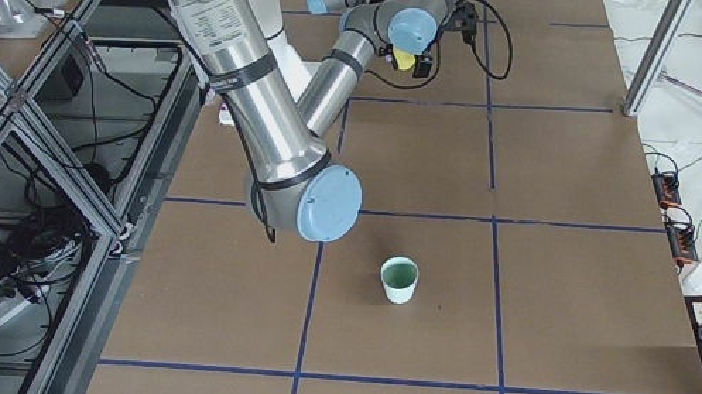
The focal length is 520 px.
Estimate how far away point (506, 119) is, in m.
1.439
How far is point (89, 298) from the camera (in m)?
1.971
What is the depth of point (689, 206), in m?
1.391
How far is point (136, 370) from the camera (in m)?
1.028
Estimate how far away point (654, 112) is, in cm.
160.3
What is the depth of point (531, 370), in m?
1.032
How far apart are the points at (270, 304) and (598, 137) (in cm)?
95.1
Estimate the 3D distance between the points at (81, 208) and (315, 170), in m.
1.614
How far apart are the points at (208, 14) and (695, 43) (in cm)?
177.2
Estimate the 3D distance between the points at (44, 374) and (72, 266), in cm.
42.7
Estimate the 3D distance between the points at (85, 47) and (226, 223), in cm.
113.4
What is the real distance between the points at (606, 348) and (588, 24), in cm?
112.2
